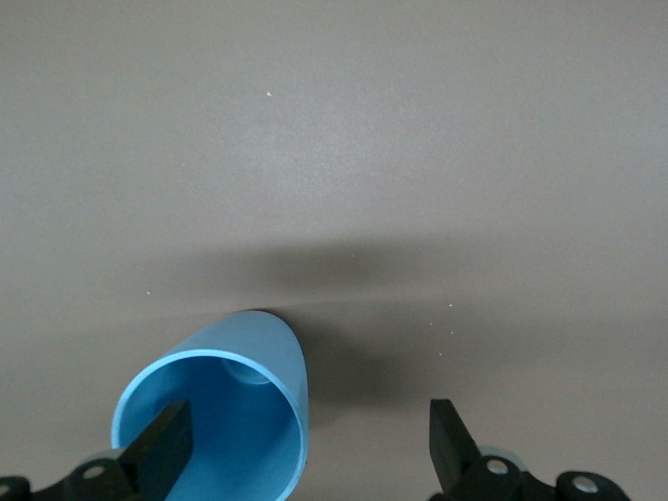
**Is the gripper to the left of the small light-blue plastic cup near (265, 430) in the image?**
nope

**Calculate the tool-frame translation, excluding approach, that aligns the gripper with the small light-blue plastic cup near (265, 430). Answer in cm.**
Move the gripper 3.0 cm left and 4.2 cm down.

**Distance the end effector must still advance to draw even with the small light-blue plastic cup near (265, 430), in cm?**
5.9 cm ahead.

